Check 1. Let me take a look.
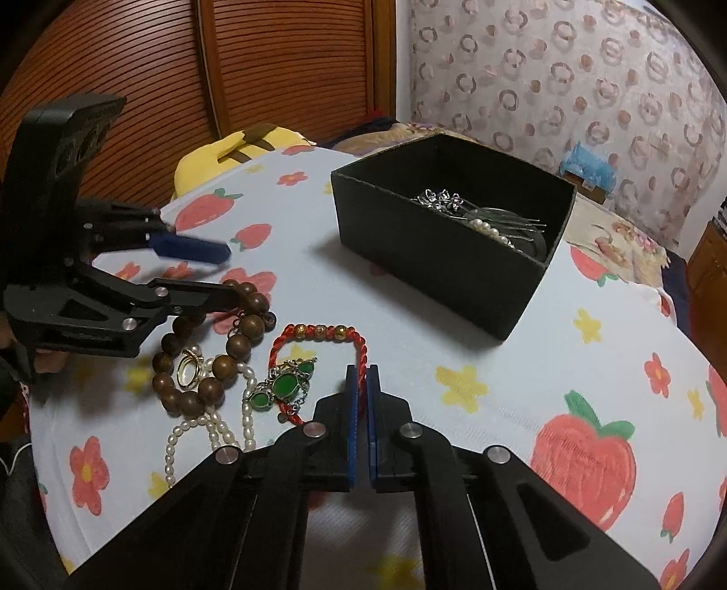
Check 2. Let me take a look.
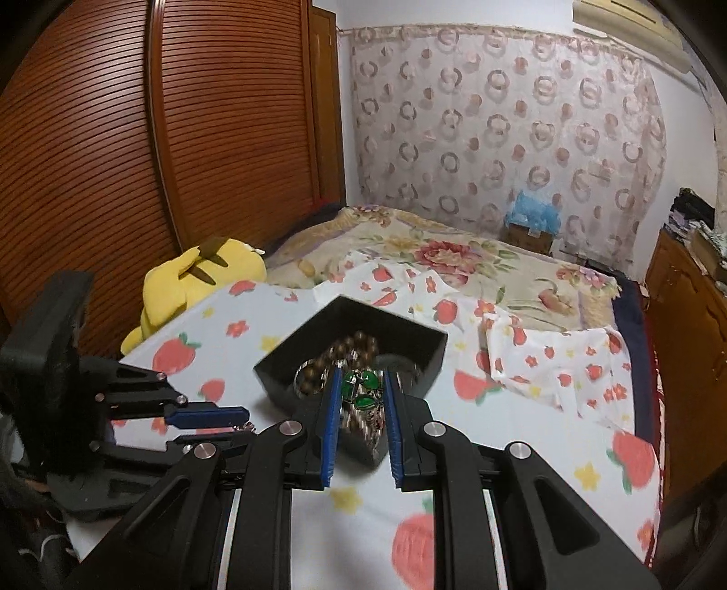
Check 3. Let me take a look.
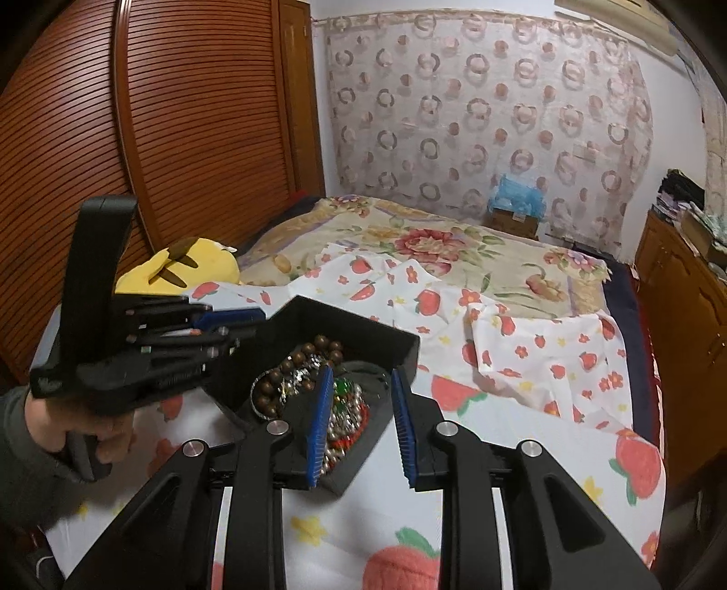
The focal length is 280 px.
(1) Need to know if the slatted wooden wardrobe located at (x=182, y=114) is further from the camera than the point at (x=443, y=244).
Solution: No
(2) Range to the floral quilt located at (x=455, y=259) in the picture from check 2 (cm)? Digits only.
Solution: 106.5
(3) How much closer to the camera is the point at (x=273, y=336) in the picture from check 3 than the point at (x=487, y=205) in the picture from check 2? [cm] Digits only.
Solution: 149.3
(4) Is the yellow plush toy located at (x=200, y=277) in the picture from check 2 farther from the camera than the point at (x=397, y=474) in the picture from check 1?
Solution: Yes
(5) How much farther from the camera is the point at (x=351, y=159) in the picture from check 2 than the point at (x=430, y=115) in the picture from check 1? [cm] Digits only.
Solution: 35.4
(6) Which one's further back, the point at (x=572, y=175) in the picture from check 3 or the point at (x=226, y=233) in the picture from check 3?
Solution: point at (x=572, y=175) in the picture from check 3
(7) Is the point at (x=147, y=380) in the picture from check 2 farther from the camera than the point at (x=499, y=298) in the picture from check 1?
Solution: Yes
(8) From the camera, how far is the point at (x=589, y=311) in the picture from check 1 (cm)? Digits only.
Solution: 14.7
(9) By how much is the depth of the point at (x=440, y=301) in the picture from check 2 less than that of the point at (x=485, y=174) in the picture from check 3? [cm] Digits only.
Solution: 79.2
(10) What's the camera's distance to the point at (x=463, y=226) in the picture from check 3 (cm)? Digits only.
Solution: 114.5
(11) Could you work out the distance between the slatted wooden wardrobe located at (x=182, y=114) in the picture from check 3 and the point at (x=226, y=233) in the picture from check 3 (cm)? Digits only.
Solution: 50.6
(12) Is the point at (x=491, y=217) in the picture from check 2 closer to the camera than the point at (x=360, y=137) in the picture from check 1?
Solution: No
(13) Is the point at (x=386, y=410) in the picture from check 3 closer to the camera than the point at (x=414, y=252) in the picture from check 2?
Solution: Yes
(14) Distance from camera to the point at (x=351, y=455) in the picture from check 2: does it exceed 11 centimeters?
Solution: Yes
